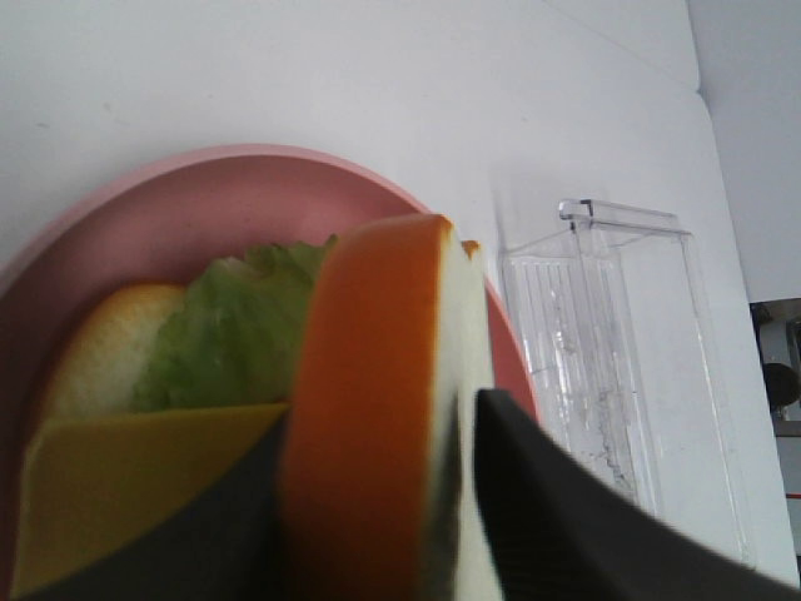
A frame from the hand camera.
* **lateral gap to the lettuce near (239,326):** Left: 4 cm.
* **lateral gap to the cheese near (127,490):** Left: 5 cm.
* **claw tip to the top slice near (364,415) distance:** 4 cm.
